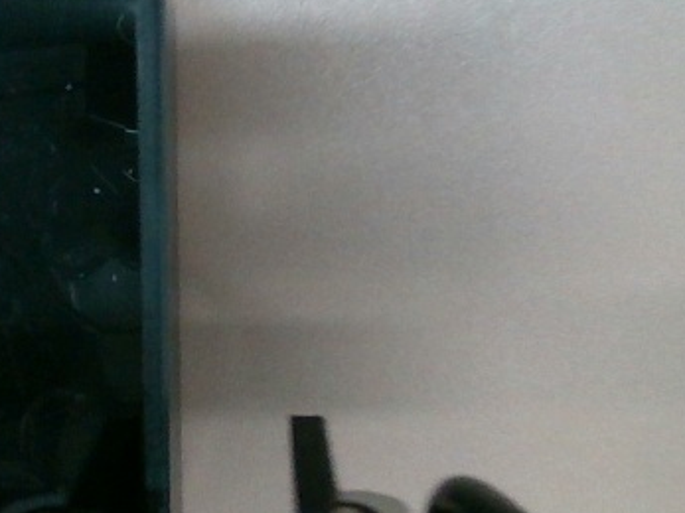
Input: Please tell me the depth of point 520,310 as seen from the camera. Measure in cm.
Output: Maybe 23.0 cm.
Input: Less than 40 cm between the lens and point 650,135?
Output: yep
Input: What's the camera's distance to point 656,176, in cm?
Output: About 22.2 cm from the camera.
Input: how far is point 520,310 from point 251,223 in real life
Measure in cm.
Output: Just about 8.2 cm.
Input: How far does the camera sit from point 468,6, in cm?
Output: I'd estimate 20.2 cm.
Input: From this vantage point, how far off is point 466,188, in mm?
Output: Roughly 217 mm.
